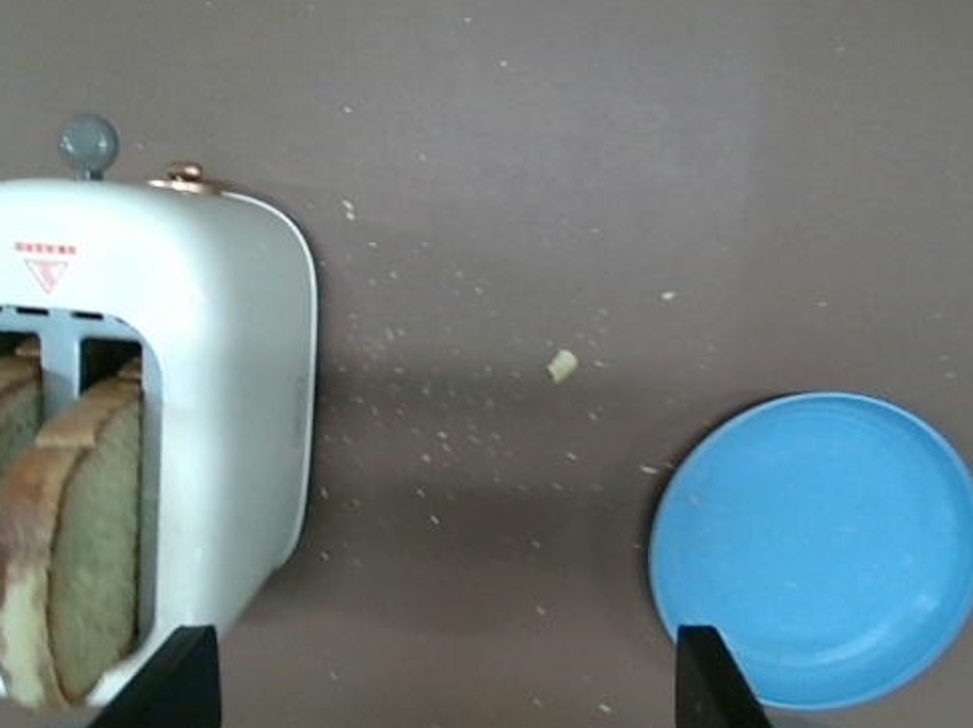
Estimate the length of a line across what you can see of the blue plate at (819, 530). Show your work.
Physical span: about 19.4 cm
Opposite edges: (693, 453), (949, 639)
Apparent span = sqrt((949 - 693)^2 + (639 - 453)^2) = 316 px
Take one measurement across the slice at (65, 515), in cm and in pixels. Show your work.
Physical span: about 10.2 cm
Opposite edges: (61, 707), (68, 408)
Apparent span = sqrt((68 - 61)^2 + (707 - 408)^2) = 299 px
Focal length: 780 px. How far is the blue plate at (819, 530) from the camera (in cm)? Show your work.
Depth = focal length * physical span / apparent span = 780 * 19.4 / 316 = 47.9 cm
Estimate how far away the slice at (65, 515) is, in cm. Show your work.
Depth = focal length * physical span / apparent span = 780 * 10.2 / 299 = 26.6 cm
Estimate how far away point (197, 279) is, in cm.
30.9
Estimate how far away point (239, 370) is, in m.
0.330
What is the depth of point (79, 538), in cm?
26.5
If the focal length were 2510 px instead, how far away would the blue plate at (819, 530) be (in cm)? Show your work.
Depth = focal length * physical span / apparent span = 2510 * 19.4 / 316 = 154.1 cm
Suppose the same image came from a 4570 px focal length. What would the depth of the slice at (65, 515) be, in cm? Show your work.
Depth = focal length * physical span / apparent span = 4570 * 10.2 / 299 = 155.9 cm
